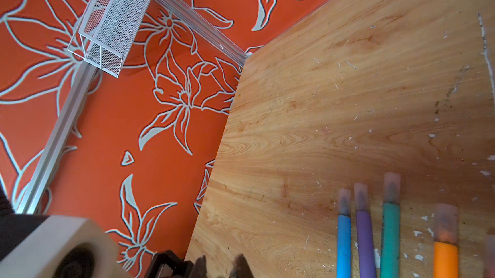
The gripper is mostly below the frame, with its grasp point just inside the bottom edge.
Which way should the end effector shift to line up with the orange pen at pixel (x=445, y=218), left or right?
Right
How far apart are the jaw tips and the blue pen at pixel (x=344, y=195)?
Around 253 mm
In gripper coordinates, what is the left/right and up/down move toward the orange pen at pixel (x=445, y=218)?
Right: 219 mm, down: 46 mm
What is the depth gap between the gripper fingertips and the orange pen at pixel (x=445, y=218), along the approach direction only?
Around 77 mm
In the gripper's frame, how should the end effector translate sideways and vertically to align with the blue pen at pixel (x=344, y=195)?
Right: 180 mm, down: 82 mm
